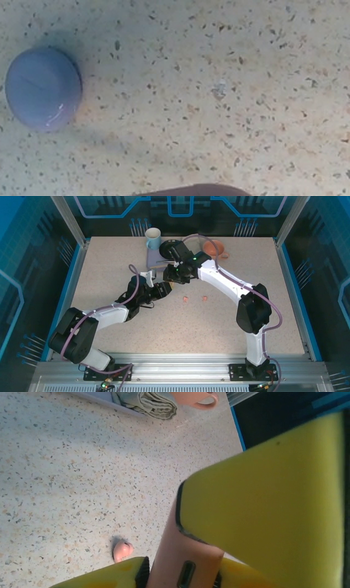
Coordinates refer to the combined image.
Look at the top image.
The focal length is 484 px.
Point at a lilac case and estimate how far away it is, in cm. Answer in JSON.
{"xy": [43, 87], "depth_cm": 27.3}
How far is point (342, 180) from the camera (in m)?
0.22
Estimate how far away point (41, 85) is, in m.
0.27
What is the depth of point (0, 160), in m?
0.32
